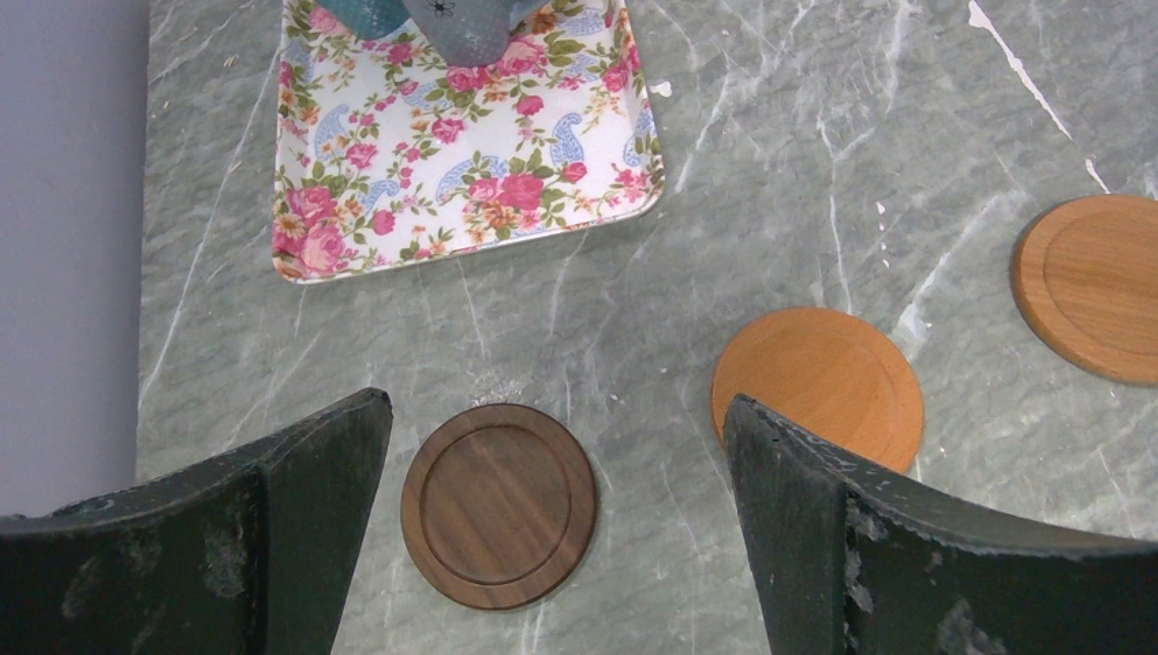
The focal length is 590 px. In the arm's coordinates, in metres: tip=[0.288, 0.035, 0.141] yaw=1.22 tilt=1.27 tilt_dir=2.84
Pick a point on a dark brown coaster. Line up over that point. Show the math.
Dark brown coaster: at (500, 504)
Going straight down, the gripper lands at: (608, 475)
Gap right in the picture ~ -0.048 m
Gap up in the picture ~ -0.013 m
Picture right, in the arm's axes = (cos(yaw), sin(yaw)) = (cos(1.22), sin(1.22)) = (0.344, 0.939)
Picture up, in the arm's axes = (-sin(yaw), cos(yaw)) = (-0.939, 0.344)
Move = gap right * picture right + gap up * picture up = -0.048 * (0.344, 0.939) + (-0.013) * (-0.939, 0.344) = (-0.004, -0.050) m
Target = tip + move = (0.288, 0.035) + (-0.004, -0.050) = (0.284, -0.015) m
Distance to move = sqrt((-0.004)**2 + (-0.050)**2) = 0.050 m
Already lined up (within 0.02 m)? 0.050 >= 0.02, so no
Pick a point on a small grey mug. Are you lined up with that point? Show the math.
Small grey mug: at (469, 26)
Going straight down, the gripper lands at: (608, 475)
Gap right in the picture ~ -0.069 m
Gap up in the picture ~ 0.236 m
Picture right, in the arm's axes = (cos(yaw), sin(yaw)) = (cos(1.22), sin(1.22)) = (0.344, 0.939)
Picture up, in the arm's axes = (-sin(yaw), cos(yaw)) = (-0.939, 0.344)
Move = gap right * picture right + gap up * picture up = -0.069 * (0.344, 0.939) + 0.236 * (-0.939, 0.344) = (-0.245, 0.016) m
Target = tip + move = (0.288, 0.035) + (-0.245, 0.016) = (0.043, 0.051) m
Distance to move = sqrt((-0.245)**2 + 0.016**2) = 0.246 m
Lined up (within 0.02 m)? 0.246 >= 0.02, so no
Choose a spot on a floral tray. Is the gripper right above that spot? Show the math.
Floral tray: at (444, 160)
Going straight down, the gripper lands at: (608, 475)
Gap right in the picture ~ -0.091 m
Gap up in the picture ~ 0.175 m
Picture right, in the arm's axes = (cos(yaw), sin(yaw)) = (cos(1.22), sin(1.22)) = (0.344, 0.939)
Picture up, in the arm's axes = (-sin(yaw), cos(yaw)) = (-0.939, 0.344)
Move = gap right * picture right + gap up * picture up = -0.091 * (0.344, 0.939) + 0.175 * (-0.939, 0.344) = (-0.196, -0.025) m
Target = tip + move = (0.288, 0.035) + (-0.196, -0.025) = (0.092, 0.010) m
Distance to move = sqrt((-0.196)**2 + (-0.025)**2) = 0.198 m
Lined up (within 0.02 m)? 0.198 >= 0.02, so no
